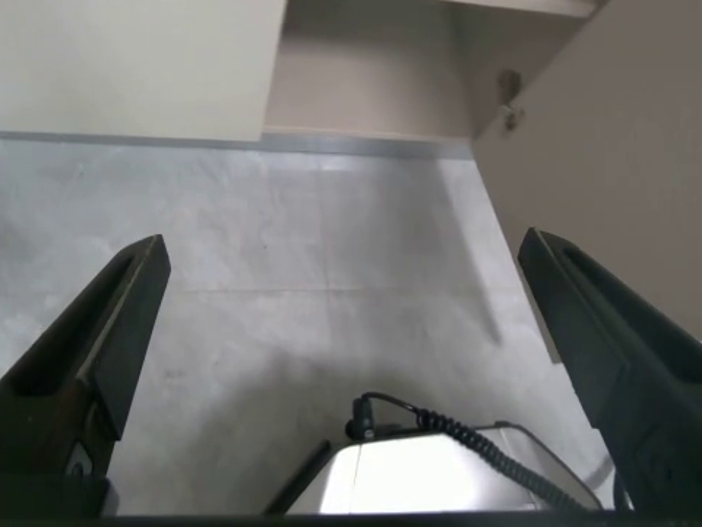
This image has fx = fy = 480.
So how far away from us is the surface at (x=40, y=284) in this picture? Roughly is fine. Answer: 27 in.
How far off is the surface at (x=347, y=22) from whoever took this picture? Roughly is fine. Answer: 33 in.
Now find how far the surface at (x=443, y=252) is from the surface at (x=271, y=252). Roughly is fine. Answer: 13 in.
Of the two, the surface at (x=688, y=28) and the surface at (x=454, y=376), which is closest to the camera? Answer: The surface at (x=688, y=28).
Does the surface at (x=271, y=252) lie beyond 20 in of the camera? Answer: Yes.
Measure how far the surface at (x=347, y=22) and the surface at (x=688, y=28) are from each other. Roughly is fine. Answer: 20 in.
